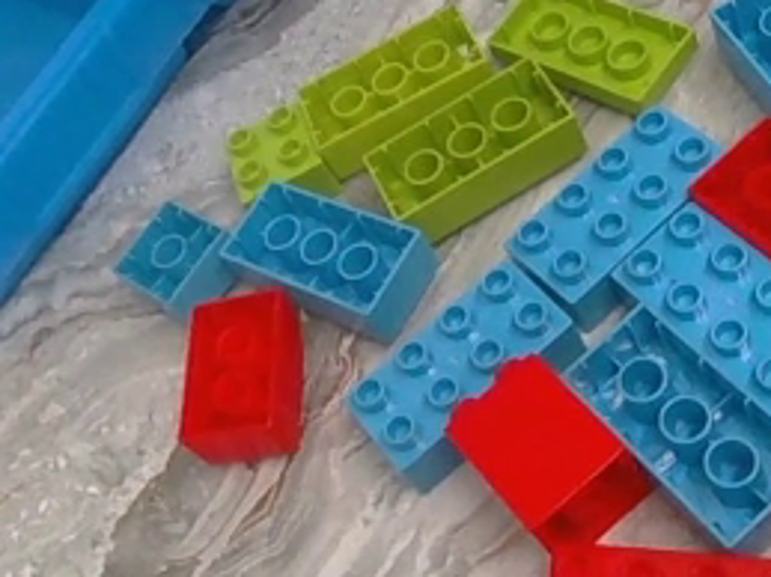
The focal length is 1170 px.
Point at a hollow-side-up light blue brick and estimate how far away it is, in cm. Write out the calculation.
Pixel: (355, 266)
Edges: (308, 312), (349, 206)
Apparent size = sqrt((349 - 308)**2 + (312 - 206)**2) = 114 px
Physical size ~ 3.7 cm
Depth = focal length * physical size / apparent size = 1170 * 3.7 / 114 = 38.0 cm
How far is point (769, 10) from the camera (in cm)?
34.6
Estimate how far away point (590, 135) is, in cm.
37.7
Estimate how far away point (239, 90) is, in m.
0.457
